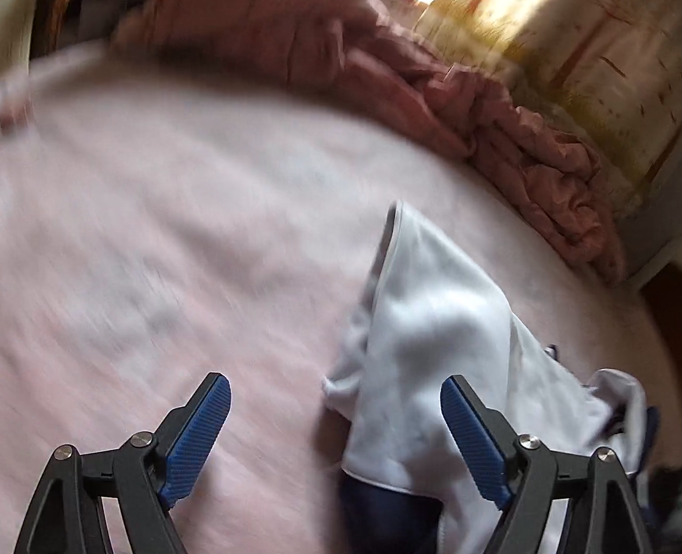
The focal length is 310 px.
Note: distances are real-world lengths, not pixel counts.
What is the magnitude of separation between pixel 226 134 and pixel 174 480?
31.4 cm

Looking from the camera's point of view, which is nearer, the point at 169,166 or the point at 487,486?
the point at 487,486

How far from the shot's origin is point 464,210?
1.421 ft

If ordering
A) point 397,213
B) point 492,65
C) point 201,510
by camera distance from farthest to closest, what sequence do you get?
point 492,65, point 397,213, point 201,510

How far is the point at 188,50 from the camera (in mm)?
368

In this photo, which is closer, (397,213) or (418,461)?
(418,461)

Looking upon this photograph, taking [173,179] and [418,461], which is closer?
[418,461]

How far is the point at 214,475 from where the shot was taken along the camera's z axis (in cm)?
10.4

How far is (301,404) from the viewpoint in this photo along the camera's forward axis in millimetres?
147

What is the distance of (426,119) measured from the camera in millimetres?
523

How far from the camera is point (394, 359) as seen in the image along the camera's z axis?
0.443 ft

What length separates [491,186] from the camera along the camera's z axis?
61.0 cm

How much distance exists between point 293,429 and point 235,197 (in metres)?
0.176

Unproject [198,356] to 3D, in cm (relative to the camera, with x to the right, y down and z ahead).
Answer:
(-7.1, 3.9, 13.7)

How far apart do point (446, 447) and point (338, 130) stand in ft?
1.356

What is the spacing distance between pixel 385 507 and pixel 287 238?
0.183m

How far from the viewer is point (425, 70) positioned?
21.26 inches

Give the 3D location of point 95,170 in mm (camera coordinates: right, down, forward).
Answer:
(-189, -87, 170)

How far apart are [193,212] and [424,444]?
0.656 feet

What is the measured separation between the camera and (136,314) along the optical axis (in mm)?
132

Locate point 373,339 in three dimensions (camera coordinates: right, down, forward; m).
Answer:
(0.015, 0.029, 0.139)

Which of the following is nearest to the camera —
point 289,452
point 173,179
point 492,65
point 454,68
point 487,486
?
point 487,486

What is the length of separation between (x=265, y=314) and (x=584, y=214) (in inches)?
32.79
